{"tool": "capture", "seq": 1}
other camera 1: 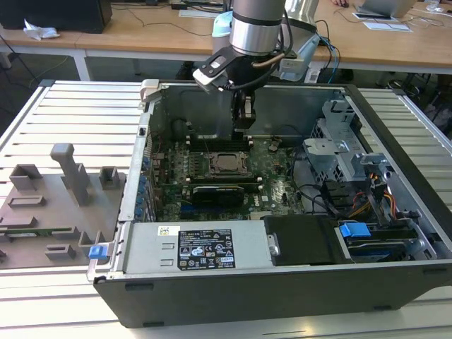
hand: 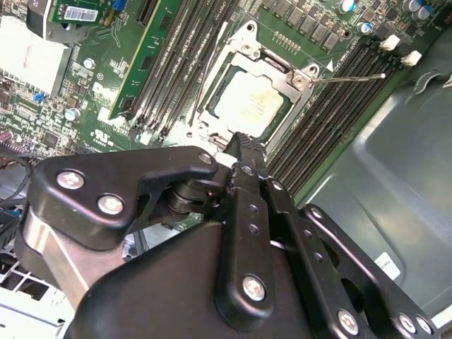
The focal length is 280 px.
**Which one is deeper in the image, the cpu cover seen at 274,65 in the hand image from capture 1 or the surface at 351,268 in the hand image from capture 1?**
the cpu cover seen at 274,65 in the hand image from capture 1

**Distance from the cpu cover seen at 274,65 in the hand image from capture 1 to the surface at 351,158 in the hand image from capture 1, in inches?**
roughly 3.8 inches

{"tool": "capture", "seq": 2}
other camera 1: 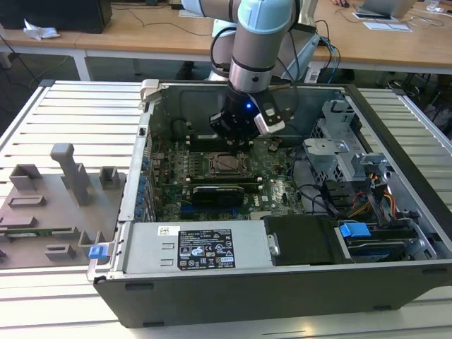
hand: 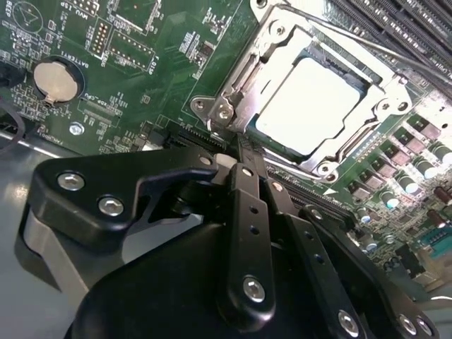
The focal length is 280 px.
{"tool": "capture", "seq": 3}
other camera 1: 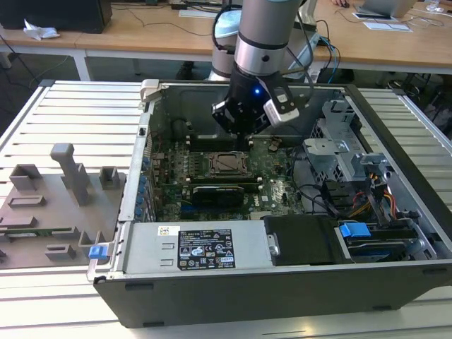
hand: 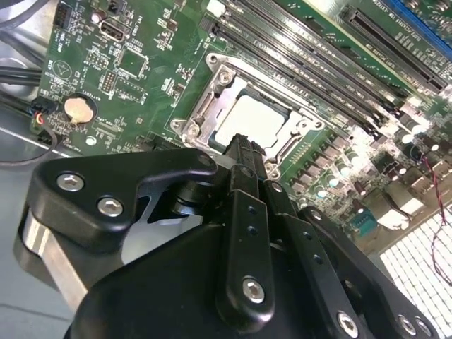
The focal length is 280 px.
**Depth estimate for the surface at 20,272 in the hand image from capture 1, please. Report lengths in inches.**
roughly 9.1 inches

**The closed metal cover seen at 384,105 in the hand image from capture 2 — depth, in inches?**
roughly 5.7 inches

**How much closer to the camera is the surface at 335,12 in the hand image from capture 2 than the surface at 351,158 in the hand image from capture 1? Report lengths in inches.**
4.1 inches

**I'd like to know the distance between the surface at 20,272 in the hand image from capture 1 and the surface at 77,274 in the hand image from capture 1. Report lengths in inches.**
roughly 9.0 inches

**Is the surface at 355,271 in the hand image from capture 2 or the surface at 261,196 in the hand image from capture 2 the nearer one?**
the surface at 355,271 in the hand image from capture 2

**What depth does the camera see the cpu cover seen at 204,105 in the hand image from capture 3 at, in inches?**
roughly 7.8 inches

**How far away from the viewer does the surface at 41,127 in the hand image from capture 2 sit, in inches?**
roughly 6.0 inches

